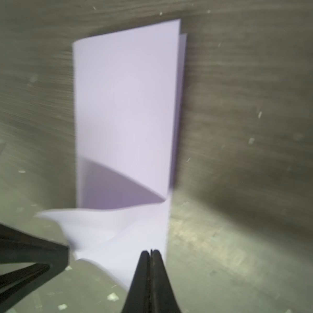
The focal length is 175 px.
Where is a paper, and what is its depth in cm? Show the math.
Position in the image: (127, 108)
Opposite edges: (99, 267), (125, 30)
Apparent span = sqrt((125 - 99)**2 + (267 - 30)**2) = 238 px
Physical span ~ 20.9 cm
Distance = focal length * physical span / apparent span = 175 * 20.9 / 238 = 15.4 cm
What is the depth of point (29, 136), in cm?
22.3
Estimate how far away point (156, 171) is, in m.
0.137
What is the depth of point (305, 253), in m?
0.096
